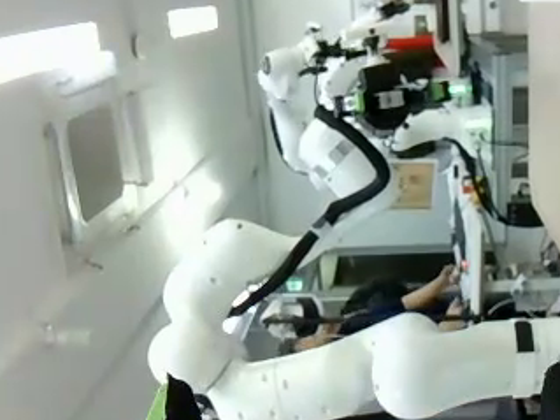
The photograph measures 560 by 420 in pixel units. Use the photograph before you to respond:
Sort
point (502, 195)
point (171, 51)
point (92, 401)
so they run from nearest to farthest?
point (502, 195) → point (92, 401) → point (171, 51)

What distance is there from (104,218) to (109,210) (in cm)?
9.5

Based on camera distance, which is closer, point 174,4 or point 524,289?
point 524,289

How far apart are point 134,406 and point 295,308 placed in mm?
1292

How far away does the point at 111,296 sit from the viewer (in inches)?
128.13

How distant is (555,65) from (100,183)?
2800 millimetres

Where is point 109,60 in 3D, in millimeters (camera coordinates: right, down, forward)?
(-934, -800, 3345)

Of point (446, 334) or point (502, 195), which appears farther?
point (502, 195)

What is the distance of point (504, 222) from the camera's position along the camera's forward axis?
2.310 meters

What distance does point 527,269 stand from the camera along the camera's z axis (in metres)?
2.381

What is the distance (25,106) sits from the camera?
2.596 meters

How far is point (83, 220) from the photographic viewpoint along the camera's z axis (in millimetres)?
3037

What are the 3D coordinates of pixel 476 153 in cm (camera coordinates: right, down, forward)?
(73.2, -20.9, 231.0)

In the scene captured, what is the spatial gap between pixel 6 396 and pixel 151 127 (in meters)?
2.006

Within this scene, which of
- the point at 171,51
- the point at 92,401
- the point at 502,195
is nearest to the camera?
the point at 502,195

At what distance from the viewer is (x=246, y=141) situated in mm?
5406

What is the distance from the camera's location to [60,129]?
112.93 inches

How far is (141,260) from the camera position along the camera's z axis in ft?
11.813

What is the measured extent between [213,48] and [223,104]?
474 mm

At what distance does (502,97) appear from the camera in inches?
87.54

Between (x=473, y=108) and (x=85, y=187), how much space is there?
1.884 m

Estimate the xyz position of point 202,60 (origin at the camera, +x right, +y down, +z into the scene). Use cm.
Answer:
(-59.1, -111.3, 471.0)

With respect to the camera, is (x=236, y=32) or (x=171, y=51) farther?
(x=236, y=32)
